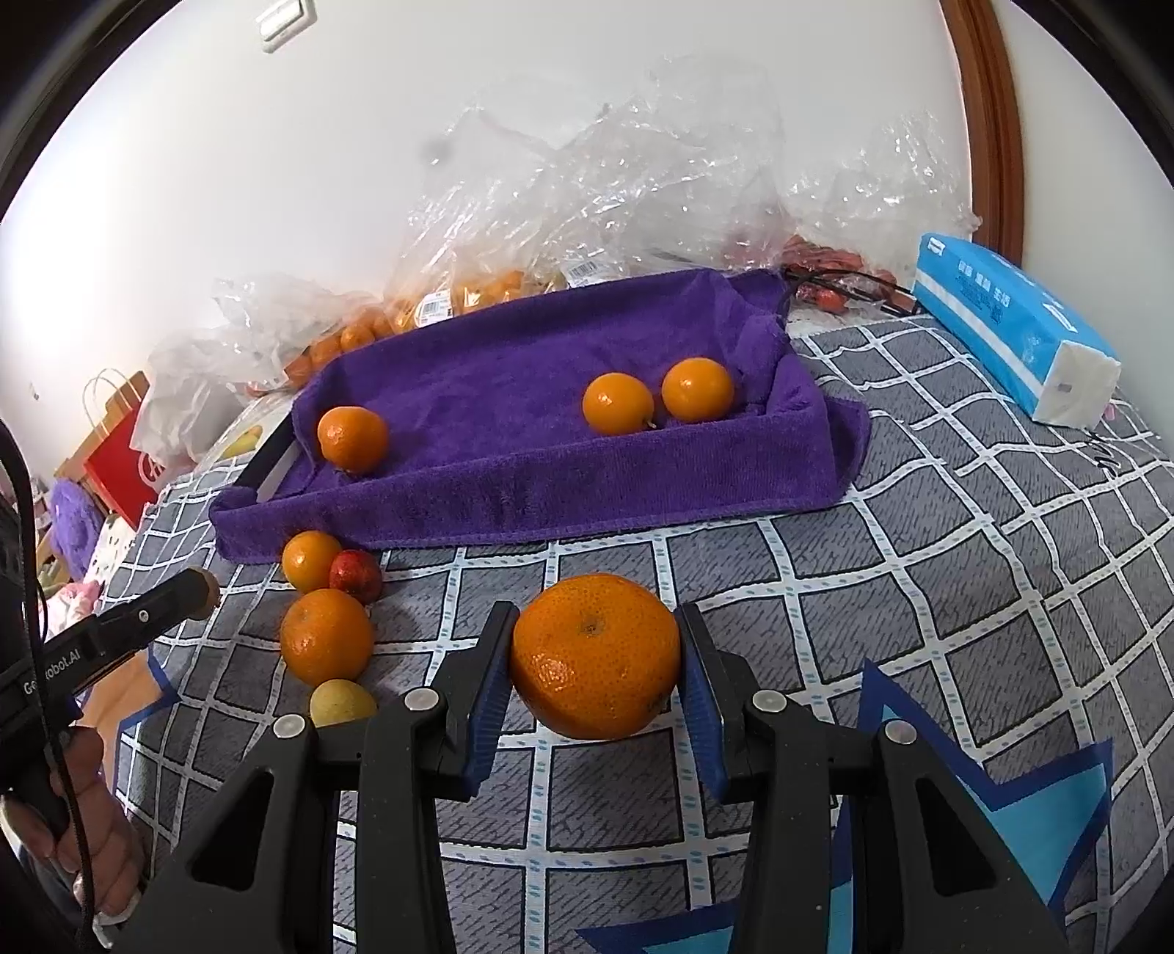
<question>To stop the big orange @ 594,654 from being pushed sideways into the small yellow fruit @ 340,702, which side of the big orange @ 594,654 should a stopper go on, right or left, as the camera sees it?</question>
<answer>Left</answer>
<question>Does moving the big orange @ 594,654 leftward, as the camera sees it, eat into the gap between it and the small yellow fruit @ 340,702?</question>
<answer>Yes</answer>
